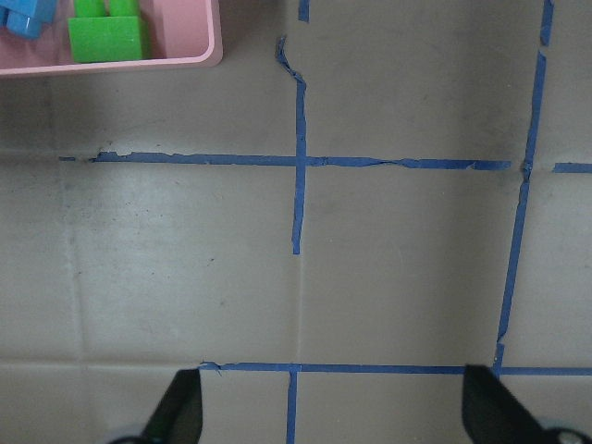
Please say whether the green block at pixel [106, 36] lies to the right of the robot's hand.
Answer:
No
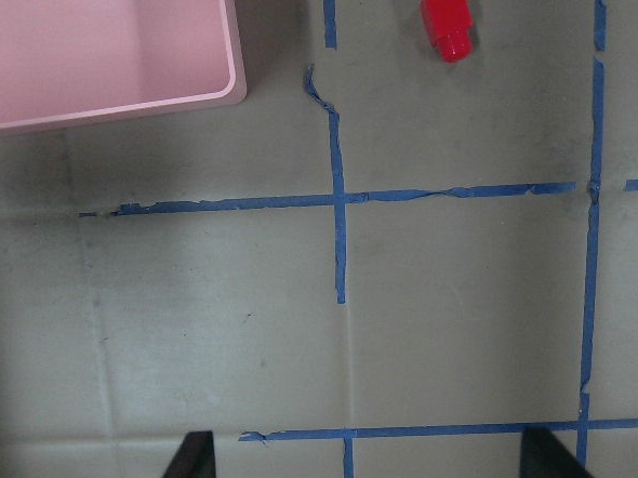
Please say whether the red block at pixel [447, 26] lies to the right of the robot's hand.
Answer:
Yes
